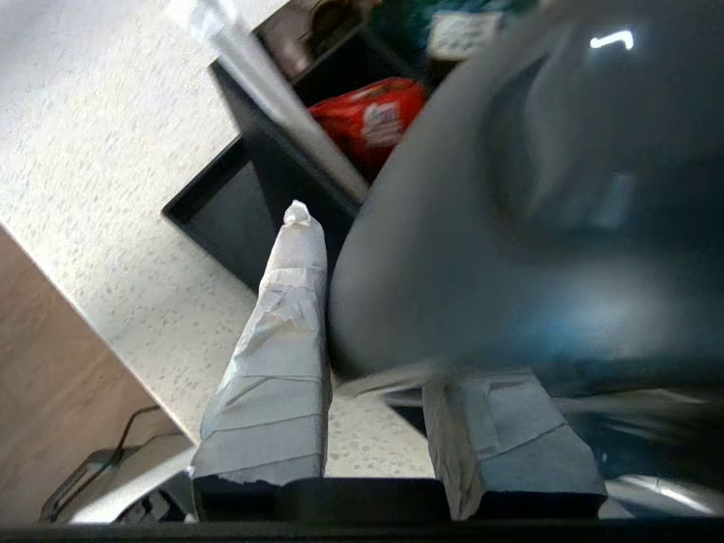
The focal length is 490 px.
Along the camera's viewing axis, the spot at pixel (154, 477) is 0.76 m out.
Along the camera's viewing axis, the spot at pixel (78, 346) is 1.03 m out.
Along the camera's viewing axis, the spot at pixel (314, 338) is 0.09 m out.
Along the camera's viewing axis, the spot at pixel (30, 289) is 1.08 m out.
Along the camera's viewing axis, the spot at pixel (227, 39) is 0.24 m out.
